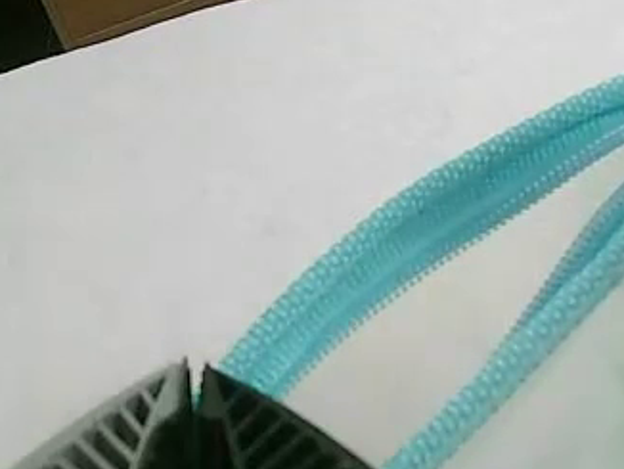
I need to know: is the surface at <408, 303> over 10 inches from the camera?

yes

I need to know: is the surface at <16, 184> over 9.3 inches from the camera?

yes

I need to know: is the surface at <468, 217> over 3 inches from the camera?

yes

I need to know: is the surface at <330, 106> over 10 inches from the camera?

yes

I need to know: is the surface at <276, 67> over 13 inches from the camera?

yes

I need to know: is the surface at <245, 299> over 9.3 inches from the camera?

yes

